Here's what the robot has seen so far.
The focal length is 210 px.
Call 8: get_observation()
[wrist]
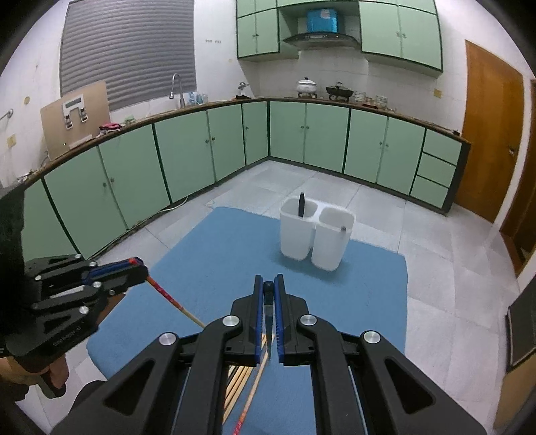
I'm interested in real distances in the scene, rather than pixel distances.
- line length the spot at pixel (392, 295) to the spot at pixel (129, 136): 158 cm.
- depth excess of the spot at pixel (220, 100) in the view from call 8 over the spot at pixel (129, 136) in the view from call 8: 104 cm.
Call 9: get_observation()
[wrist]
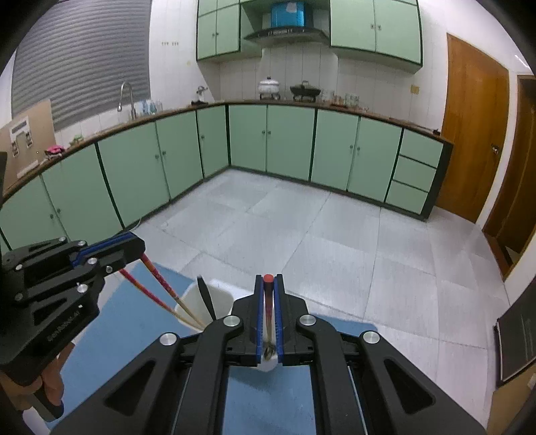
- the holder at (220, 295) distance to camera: 28 cm.
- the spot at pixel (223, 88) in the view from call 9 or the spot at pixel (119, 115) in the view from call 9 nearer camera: The spot at pixel (119, 115) in the view from call 9.
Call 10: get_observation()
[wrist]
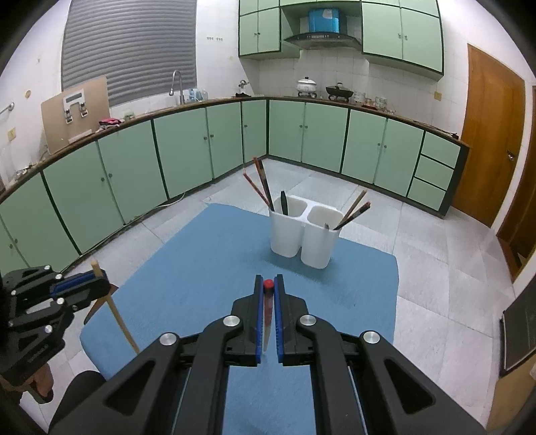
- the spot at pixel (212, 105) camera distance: 150 cm.
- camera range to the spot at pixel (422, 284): 96 cm.
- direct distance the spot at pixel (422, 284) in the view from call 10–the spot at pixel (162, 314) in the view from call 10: 132 cm.
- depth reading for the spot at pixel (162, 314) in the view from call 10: 35 cm.
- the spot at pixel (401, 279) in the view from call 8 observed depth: 40 cm.
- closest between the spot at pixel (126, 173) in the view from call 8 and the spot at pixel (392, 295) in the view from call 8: The spot at pixel (392, 295) in the view from call 8.
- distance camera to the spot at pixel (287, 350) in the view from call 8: 7 cm.
